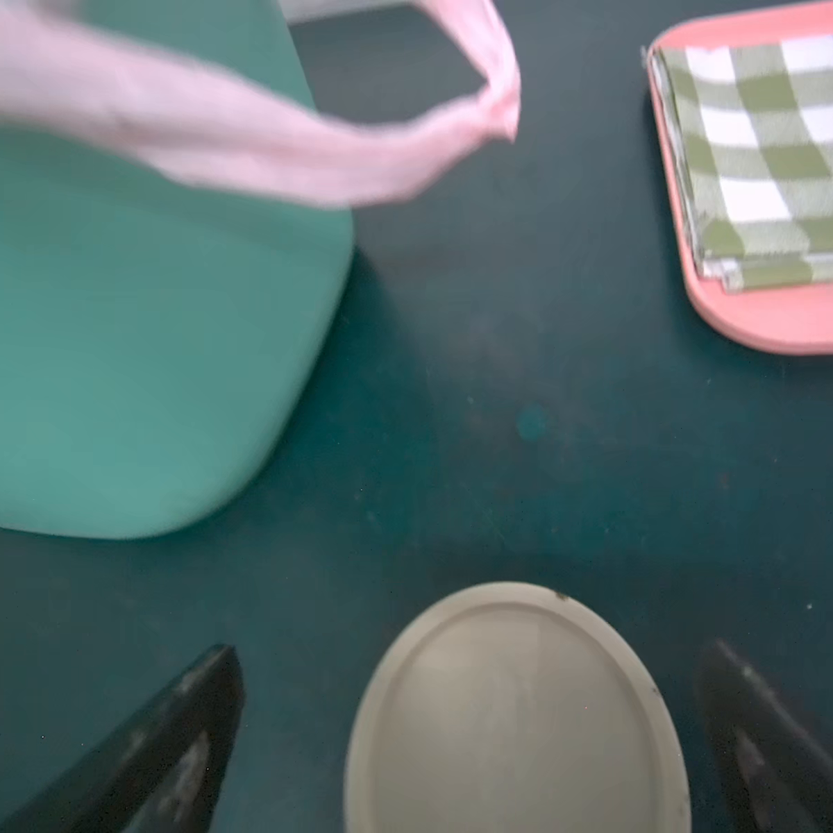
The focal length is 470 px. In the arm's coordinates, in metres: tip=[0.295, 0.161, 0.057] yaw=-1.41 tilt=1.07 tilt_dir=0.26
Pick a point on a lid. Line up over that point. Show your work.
Lid: pixel (515, 730)
Where the gripper would land: (488, 687)
Gap right in the image: about 0.007 m
Gap up in the image: about -0.009 m
Image right, in the arm's axes = (cos(yaw), sin(yaw)) = (cos(-1.41), sin(-1.41)) = (0.160, -0.987)
Image up, in the arm's axes = (-sin(yaw), cos(yaw)) = (0.987, 0.160)
Move = gap right * image right + gap up * image up = 0.007 * (0.160, -0.987) + (-0.009) * (0.987, 0.160) = (-0.008, -0.008) m
Goal = tip + move = (0.295, 0.161) + (-0.008, -0.008) = (0.287, 0.153) m
Distance to move = sqrt((-0.008)^2 + (-0.008)^2) = 0.011 m
Lined up already (within 0.02 m)? 0.011 < 0.02, so yes
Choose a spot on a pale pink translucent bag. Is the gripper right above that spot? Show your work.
Pale pink translucent bag: pixel (11, 62)
Where the gripper would land: (488, 687)
Gap right in the image: about -0.058 m
Gap up in the image: about 0.071 m
Image right, in the arm's axes = (cos(yaw), sin(yaw)) = (cos(-1.41), sin(-1.41)) = (0.160, -0.987)
Image up, in the arm's axes = (-sin(yaw), cos(yaw)) = (0.987, 0.160)
Move = gap right * image right + gap up * image up = -0.058 * (0.160, -0.987) + 0.071 * (0.987, 0.160) = (0.061, 0.069) m
Goal = tip + move = (0.295, 0.161) + (0.061, 0.069) = (0.356, 0.230) m
Distance to move = sqrt(0.061^2 + 0.069^2) = 0.092 m
Lined up (within 0.02 m)? 0.092 >= 0.02, so no
